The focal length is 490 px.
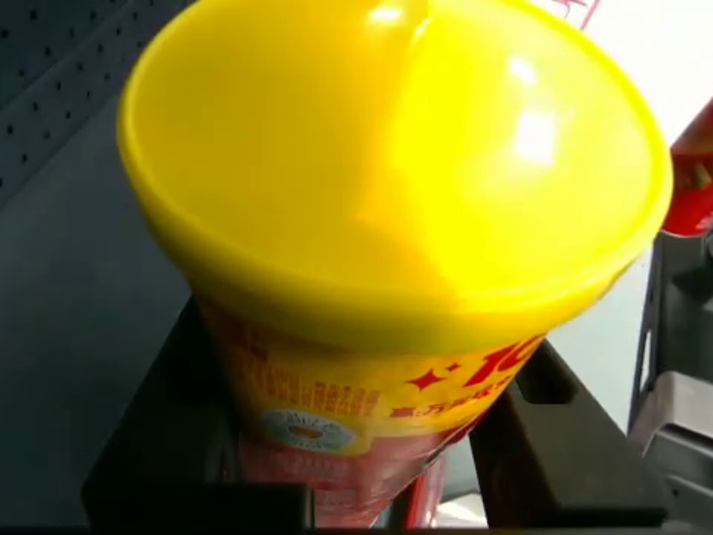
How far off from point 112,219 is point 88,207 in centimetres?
2.1

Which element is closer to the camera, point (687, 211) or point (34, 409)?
point (34, 409)

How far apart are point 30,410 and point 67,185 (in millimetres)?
164

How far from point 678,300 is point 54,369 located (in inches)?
21.36

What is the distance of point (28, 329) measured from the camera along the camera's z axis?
0.263 meters

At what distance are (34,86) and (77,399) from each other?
213mm

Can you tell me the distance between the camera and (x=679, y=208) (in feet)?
1.441

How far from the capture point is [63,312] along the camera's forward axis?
272 mm

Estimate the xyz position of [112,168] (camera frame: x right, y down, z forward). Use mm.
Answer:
(-179, -72, 343)

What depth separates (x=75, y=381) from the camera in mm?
251

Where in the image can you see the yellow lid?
(391, 164)

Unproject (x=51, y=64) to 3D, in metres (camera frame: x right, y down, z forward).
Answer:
(-0.210, -0.140, 0.319)

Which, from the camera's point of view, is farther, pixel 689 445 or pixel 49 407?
pixel 689 445

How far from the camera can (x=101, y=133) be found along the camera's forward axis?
36.4 centimetres

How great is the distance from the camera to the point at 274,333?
0.055 metres

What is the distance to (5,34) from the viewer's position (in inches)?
11.01

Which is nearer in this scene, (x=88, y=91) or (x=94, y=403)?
(x=94, y=403)

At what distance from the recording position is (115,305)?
280 mm
